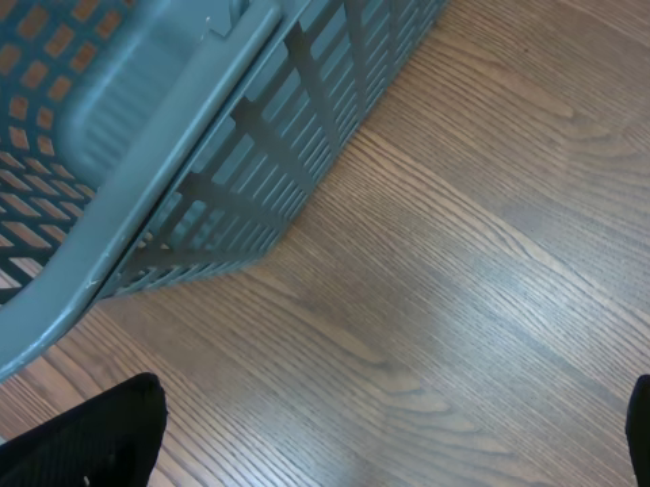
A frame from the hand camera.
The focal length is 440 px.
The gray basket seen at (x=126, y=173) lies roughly 4.3 in from the fingertips.
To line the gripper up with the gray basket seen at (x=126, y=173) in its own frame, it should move 3.3 in left and 1.2 in up.
